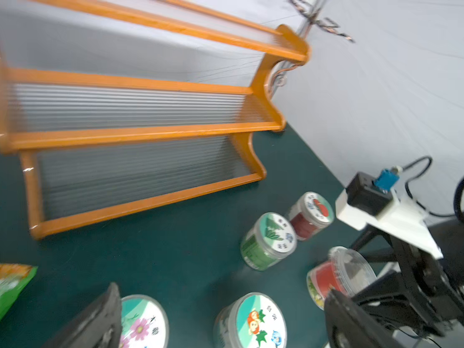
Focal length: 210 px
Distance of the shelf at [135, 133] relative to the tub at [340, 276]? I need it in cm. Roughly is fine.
34 cm

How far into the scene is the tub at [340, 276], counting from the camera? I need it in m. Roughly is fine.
0.26 m

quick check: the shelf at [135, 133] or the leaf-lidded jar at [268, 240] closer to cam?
the shelf

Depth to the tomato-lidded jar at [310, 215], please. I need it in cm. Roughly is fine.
47 cm

